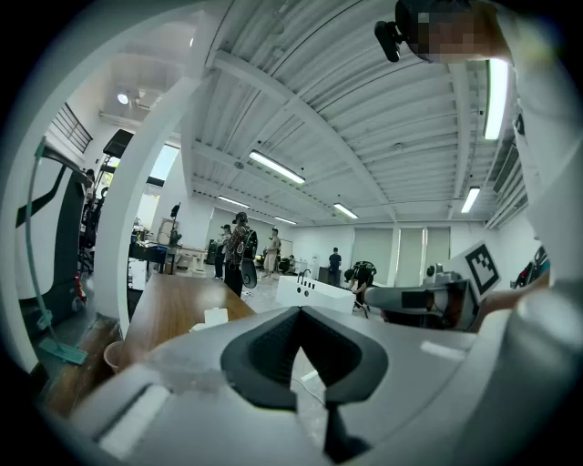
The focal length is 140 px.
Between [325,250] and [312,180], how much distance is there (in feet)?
10.020

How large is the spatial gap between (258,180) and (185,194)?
11.818 ft

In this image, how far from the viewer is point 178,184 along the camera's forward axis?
4.377 meters

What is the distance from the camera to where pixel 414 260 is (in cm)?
351.1

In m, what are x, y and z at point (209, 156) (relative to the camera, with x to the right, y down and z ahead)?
(-1.726, -1.668, 2.283)

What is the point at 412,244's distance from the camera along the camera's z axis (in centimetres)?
365.8

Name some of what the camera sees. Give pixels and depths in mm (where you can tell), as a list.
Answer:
- table (172,304)
- pack (215,316): 430 mm

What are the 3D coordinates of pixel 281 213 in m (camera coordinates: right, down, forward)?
(-0.511, -0.949, 5.177)

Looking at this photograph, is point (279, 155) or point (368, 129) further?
point (279, 155)

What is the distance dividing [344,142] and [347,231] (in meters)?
3.556

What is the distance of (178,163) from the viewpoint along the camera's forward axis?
4.265 meters

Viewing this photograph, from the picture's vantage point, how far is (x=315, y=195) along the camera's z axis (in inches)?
153.24

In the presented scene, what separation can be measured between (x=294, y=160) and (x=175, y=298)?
9.143 ft

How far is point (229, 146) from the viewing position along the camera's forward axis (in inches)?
90.49

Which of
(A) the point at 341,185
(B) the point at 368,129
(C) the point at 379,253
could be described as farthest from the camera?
(C) the point at 379,253

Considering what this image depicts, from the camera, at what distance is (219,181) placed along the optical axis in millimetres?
3899

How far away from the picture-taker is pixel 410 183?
7.697 ft

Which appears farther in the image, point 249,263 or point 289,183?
point 289,183
